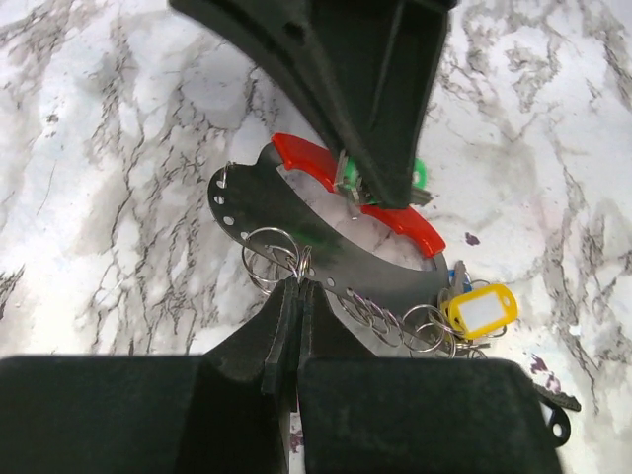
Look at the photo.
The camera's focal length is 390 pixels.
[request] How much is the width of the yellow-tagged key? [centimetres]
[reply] That'd be about 2.3 cm.
